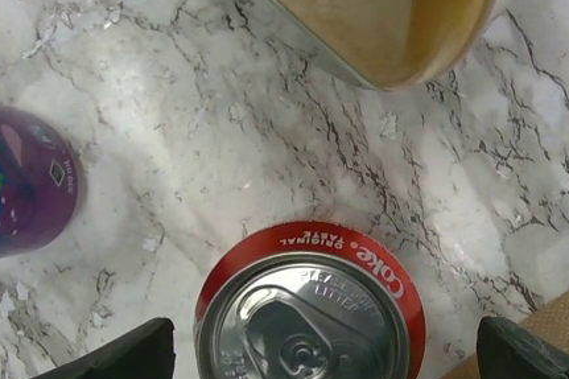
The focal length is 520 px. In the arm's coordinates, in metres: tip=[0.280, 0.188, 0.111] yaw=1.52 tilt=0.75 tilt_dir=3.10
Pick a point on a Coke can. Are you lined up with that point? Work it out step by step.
Coke can: at (310, 326)
Spot straight below the gripper: (325, 326)
Offset right in the image ~ -0.002 m
Offset up in the image ~ 0.005 m
Image right, in the arm's axes = (cos(yaw), sin(yaw)) = (cos(1.52), sin(1.52)) = (0.051, 0.999)
Image up, in the arm's axes = (-sin(yaw), cos(yaw)) = (-0.999, 0.051)
Move = offset right * image right + offset up * image up = -0.002 * (0.051, 0.999) + 0.005 * (-0.999, 0.051) = (-0.005, -0.002) m
Goal = tip + move = (0.280, 0.188) + (-0.005, -0.002) = (0.275, 0.186) m
Distance to move = sqrt((-0.005)**2 + (-0.002)**2) = 0.005 m
Lined up (within 0.02 m)? 0.005 < 0.02, so yes
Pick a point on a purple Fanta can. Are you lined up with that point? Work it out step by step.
Purple Fanta can: at (1, 188)
Spot straight below the gripper: (325, 326)
Offset right in the image ~ -0.113 m
Offset up in the image ~ 0.039 m
Image right, in the arm's axes = (cos(yaw), sin(yaw)) = (cos(1.52), sin(1.52)) = (0.051, 0.999)
Image up, in the arm's axes = (-sin(yaw), cos(yaw)) = (-0.999, 0.051)
Move = offset right * image right + offset up * image up = -0.113 * (0.051, 0.999) + 0.039 * (-0.999, 0.051) = (-0.045, -0.111) m
Goal = tip + move = (0.280, 0.188) + (-0.045, -0.111) = (0.235, 0.077) m
Distance to move = sqrt((-0.045)**2 + (-0.111)**2) = 0.120 m
Lined up (within 0.02 m)? 0.120 >= 0.02, so no
